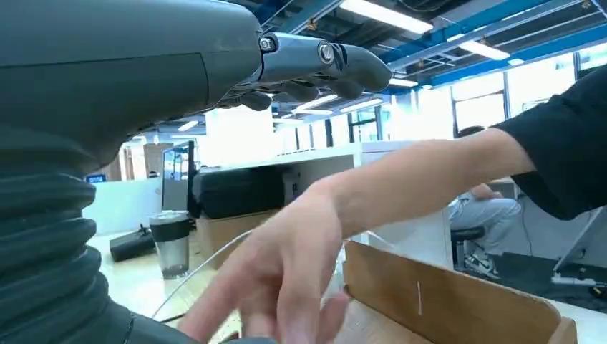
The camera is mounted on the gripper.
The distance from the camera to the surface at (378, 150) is 44.3 cm.
